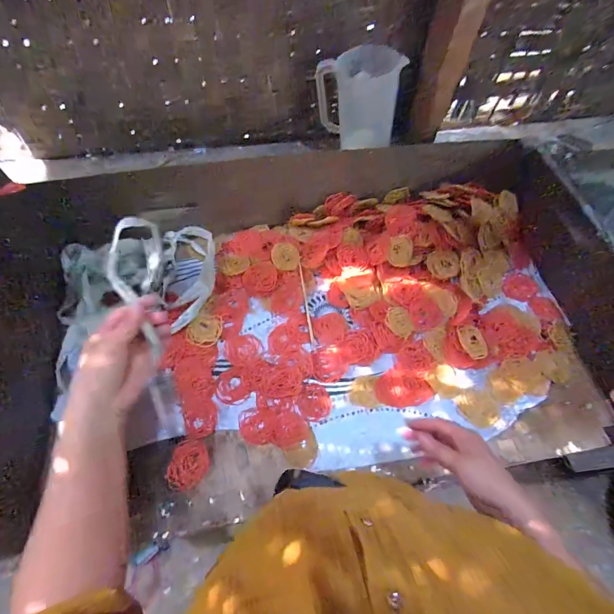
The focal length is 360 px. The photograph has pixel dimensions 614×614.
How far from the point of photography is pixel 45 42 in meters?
0.57

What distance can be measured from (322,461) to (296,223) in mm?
462

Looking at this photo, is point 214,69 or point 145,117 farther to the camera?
point 145,117

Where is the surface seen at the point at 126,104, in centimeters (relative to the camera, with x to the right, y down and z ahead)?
(-33.9, -38.2, 68.7)

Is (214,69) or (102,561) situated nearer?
(102,561)

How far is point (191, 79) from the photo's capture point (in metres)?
0.66

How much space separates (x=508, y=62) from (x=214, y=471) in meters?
0.96

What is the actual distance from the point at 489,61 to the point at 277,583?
0.94 m

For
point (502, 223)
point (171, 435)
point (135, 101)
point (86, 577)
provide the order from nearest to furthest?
point (86, 577) → point (171, 435) → point (135, 101) → point (502, 223)

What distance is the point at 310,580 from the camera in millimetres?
236

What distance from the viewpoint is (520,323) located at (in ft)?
2.25

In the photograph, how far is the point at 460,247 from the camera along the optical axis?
721 millimetres

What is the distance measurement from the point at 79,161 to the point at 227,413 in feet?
2.00

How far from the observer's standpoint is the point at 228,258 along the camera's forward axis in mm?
731

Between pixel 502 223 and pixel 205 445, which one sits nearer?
pixel 205 445

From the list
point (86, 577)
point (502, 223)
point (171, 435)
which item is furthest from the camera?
point (502, 223)

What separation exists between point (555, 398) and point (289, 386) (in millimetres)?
460

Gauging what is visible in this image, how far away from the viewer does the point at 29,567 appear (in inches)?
11.62

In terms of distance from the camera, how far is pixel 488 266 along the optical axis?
0.74 metres

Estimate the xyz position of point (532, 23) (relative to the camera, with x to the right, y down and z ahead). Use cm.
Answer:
(42.4, -53.2, 68.4)

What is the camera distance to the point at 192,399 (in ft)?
1.97

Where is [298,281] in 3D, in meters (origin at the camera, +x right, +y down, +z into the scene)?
(-0.016, -0.051, 0.720)

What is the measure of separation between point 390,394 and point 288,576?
1.348ft
